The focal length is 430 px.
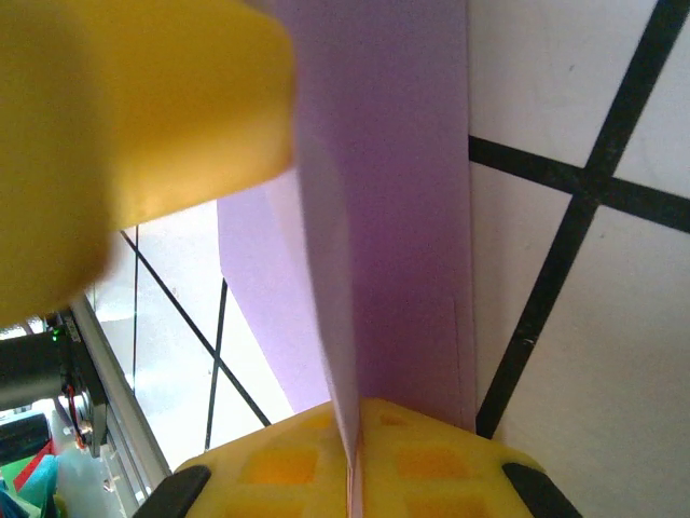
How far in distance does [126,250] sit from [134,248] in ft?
0.056

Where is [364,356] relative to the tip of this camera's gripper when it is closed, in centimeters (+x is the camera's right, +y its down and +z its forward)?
(0.2, -1.4, 0.0)

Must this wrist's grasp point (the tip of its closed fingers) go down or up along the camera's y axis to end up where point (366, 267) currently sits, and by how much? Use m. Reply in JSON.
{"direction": "up", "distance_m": 0.034}

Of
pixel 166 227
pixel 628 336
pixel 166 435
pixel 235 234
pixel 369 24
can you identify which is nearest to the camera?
pixel 628 336

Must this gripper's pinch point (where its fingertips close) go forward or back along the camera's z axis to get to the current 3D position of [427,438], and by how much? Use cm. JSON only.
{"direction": "back", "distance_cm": 2.2}

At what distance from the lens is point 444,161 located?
0.075 m

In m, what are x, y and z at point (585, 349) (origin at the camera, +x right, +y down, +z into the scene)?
(0.036, 0.013, 0.062)

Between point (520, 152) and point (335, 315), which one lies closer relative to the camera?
point (520, 152)

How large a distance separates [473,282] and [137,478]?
0.306 m

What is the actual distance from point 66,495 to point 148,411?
48.4 centimetres

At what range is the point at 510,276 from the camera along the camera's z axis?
2.76 inches

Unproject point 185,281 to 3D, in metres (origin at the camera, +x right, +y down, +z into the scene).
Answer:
(-0.067, 0.007, 0.178)

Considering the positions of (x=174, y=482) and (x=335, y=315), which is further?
(x=335, y=315)

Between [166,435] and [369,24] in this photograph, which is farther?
[166,435]

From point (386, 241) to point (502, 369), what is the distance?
0.105ft

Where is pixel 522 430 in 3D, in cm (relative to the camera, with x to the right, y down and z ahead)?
(3.0, 2.8, 7.1)

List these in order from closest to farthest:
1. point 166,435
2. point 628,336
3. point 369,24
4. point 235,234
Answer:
point 628,336
point 369,24
point 235,234
point 166,435

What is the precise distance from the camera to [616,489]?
0.061 meters

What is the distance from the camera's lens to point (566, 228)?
63mm

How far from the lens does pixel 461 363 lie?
7.9 cm

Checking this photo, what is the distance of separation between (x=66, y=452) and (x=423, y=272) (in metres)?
0.664

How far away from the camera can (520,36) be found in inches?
2.54

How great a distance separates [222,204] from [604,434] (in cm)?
12.2

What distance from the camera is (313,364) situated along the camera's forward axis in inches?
4.58

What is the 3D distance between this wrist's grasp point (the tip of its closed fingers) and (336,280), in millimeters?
31

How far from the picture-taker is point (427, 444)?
0.070 metres

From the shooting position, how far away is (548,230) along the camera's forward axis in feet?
0.212
